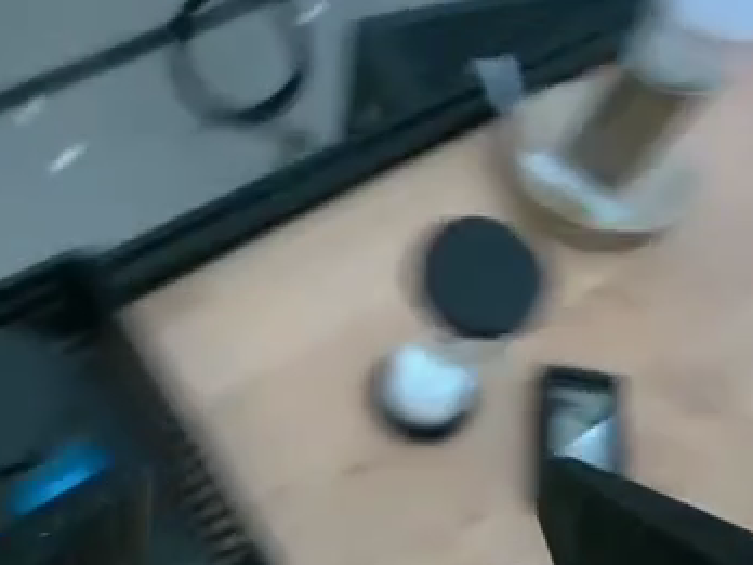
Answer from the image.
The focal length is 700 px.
Operator: Going by the picture, should the black tray seen at [210, 563] be shifted left or right to make it less off-centre?
Robot: right
Operator: Turning the picture 90 degrees anticlockwise into portrait, which half would hold the black tray seen at [210, 563], the bottom or top?
Robot: bottom
